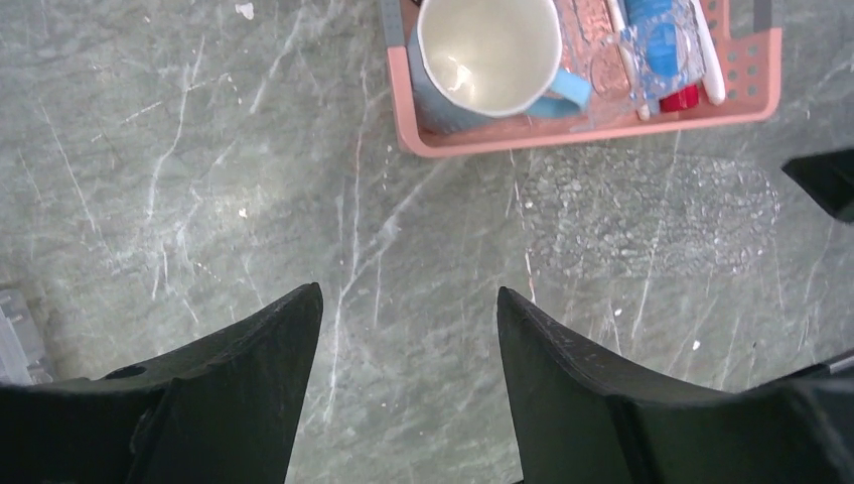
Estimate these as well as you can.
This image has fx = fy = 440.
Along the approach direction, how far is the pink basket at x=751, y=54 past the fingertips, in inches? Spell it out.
Ten inches
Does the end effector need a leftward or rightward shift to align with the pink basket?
Right
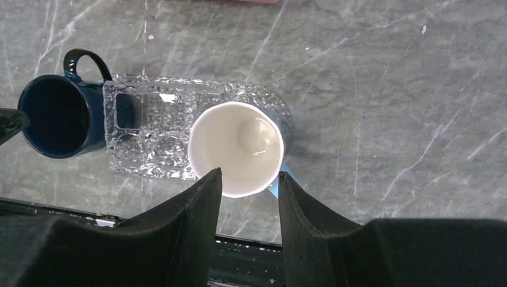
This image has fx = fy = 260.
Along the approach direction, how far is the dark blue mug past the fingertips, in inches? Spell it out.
Six inches
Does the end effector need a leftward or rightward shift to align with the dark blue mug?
Left
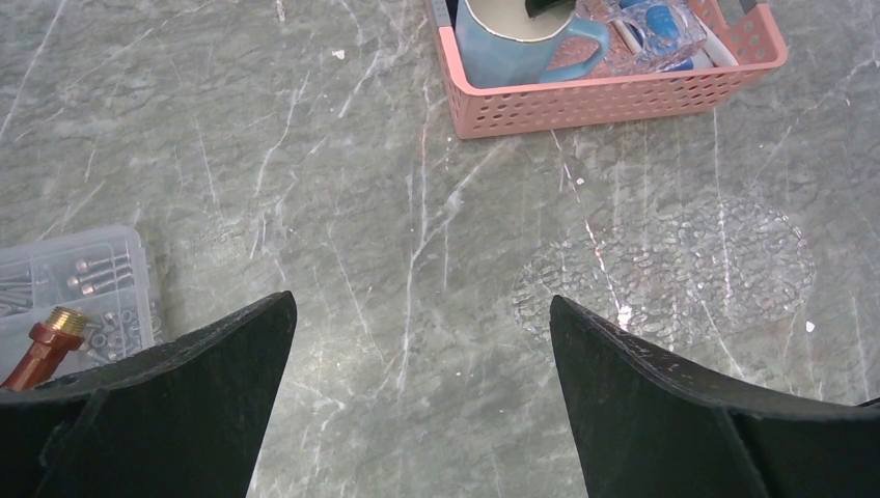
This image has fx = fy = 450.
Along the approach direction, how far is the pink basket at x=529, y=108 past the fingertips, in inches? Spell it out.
Ten inches
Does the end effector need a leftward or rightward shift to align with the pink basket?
Right
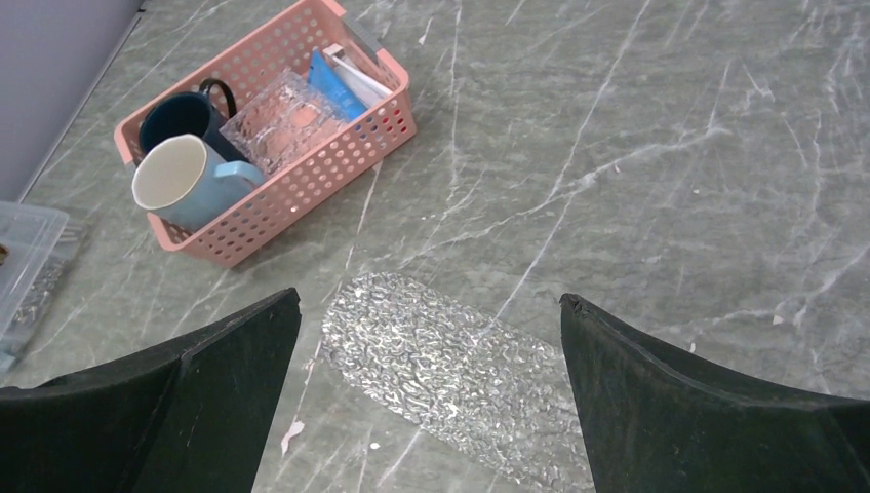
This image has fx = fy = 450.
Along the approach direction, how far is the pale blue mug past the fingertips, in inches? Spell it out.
Nine inches
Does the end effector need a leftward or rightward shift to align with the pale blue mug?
Left
